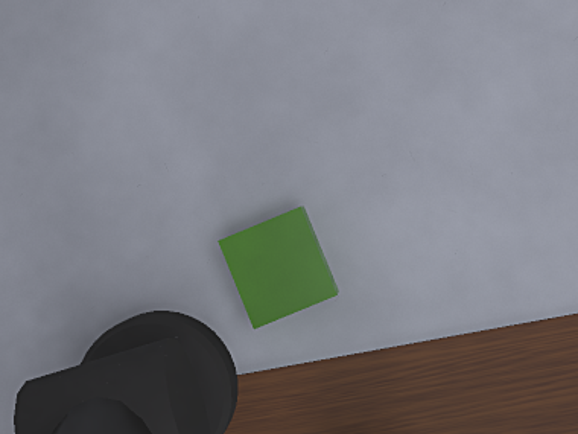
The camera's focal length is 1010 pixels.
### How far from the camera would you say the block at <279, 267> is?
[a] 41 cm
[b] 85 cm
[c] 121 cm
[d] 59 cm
d

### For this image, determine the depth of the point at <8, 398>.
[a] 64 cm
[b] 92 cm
a

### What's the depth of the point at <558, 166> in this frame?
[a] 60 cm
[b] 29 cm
a

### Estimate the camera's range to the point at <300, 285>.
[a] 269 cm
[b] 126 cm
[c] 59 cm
c

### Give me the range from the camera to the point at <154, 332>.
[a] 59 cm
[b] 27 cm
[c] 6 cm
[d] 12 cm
a

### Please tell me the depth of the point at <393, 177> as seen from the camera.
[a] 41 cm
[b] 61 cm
b

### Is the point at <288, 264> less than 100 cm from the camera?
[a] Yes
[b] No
a

